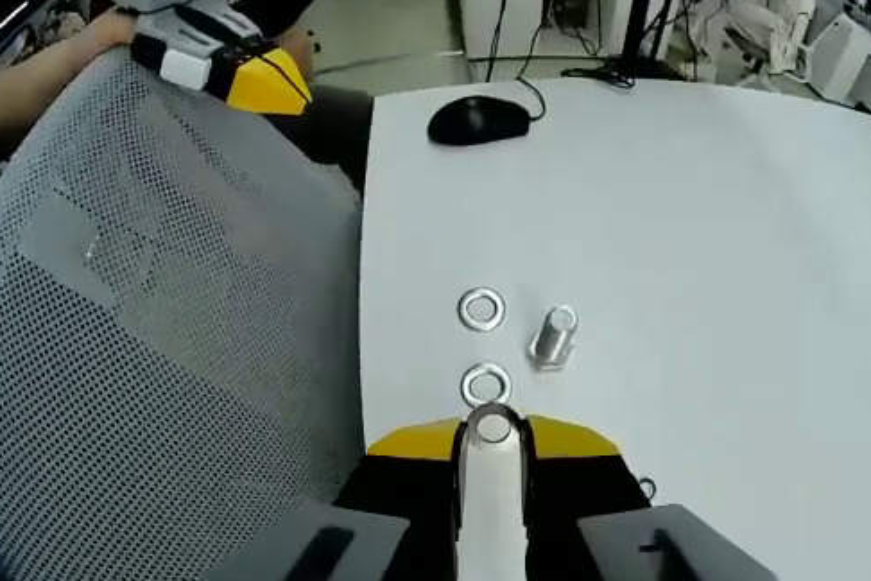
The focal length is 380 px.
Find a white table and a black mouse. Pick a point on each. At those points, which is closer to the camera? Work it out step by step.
White table: at (742, 273), depth: about 30.2 cm
Black mouse: at (475, 117), depth: about 38.4 cm
Compare the depths: 30.2 < 38.4
Closer: white table
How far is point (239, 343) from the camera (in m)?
0.200
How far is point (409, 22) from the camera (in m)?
2.345
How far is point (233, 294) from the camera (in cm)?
20.6
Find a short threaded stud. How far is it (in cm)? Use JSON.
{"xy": [554, 334], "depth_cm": 21.5}
